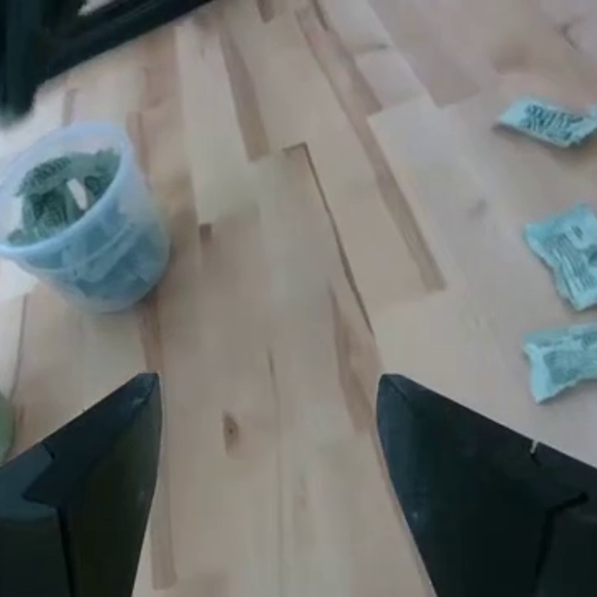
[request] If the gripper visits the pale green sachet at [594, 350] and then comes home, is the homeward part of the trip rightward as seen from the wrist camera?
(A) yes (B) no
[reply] (B)
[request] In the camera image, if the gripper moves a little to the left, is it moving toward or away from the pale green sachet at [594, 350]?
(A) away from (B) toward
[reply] (A)
